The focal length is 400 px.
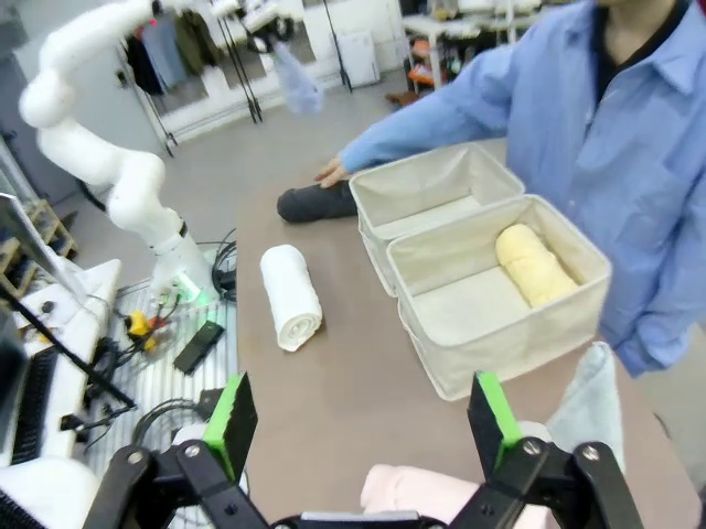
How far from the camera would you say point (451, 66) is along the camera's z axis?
2.763 m

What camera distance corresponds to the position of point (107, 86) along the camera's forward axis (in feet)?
10.714

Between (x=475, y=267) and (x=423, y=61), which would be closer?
(x=475, y=267)

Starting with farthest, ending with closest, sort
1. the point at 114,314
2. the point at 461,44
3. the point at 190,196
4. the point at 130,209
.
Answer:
the point at 190,196 → the point at 461,44 → the point at 114,314 → the point at 130,209

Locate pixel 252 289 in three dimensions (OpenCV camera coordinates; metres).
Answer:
(-0.214, 0.032, 0.820)

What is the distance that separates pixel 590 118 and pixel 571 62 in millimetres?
87

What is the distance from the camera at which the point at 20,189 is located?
10.771 ft

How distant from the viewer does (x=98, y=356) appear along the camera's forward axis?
95.2 cm

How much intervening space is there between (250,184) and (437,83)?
1718 millimetres

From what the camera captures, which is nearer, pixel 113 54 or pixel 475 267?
pixel 475 267

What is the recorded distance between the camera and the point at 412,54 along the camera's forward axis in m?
3.231

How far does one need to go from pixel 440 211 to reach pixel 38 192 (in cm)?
491.2

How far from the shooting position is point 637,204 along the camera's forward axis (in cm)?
42.7

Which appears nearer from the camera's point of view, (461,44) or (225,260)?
(225,260)

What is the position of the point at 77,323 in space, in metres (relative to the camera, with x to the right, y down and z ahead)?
(-0.849, 0.151, 1.017)

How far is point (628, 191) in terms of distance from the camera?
17.25 inches

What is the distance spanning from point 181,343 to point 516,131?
2.974ft

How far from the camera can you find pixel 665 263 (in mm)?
444

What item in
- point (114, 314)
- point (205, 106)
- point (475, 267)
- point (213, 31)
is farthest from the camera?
point (205, 106)

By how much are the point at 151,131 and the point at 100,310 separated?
11.541ft

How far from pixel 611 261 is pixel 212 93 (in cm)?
429.3

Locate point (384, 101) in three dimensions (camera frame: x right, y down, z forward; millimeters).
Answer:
(286, -1623, 3521)

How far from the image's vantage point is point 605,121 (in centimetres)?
43.8
